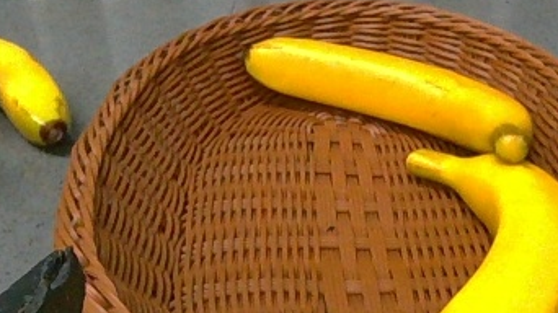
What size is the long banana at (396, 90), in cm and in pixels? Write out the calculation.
Actual span ≈ 17.5 cm
Opposite edges: (252, 46), (533, 132)
Span in pixels = √((533 − 252)² + (132 − 46)²) = 294 px
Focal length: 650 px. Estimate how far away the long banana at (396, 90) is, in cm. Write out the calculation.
Distance = focal length × actual span ÷ span in pixels = 650 × 17.5 ÷ 294 = 38.7 cm
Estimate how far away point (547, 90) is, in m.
0.358
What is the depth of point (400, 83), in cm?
38.5
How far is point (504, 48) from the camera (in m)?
0.389
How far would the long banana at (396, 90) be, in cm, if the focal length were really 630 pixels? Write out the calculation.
Distance = focal length × actual span ÷ span in pixels = 630 × 17.5 ÷ 294 = 37.5 cm
